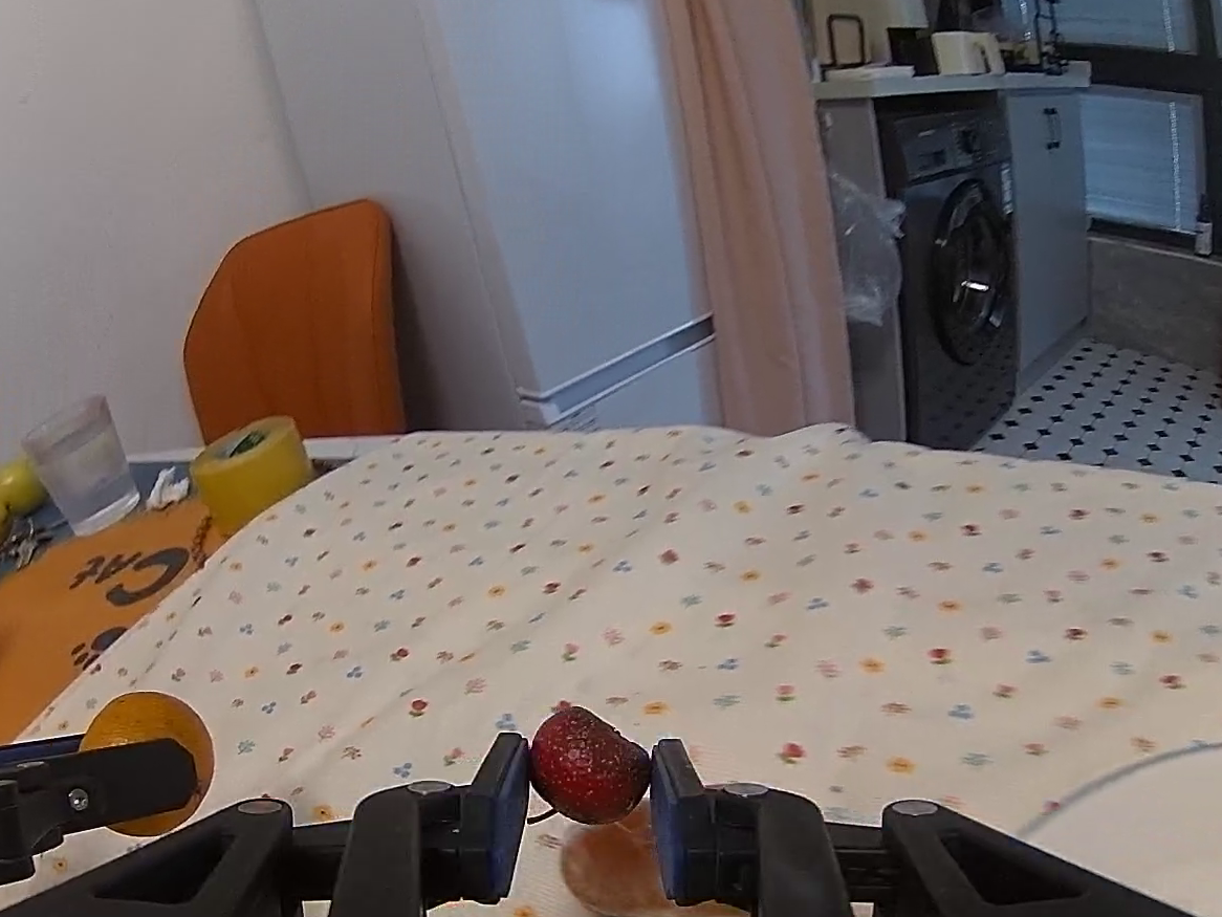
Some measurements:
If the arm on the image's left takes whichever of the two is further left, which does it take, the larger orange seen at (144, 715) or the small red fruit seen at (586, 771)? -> the larger orange
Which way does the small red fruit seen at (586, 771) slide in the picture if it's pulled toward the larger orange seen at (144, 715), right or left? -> left
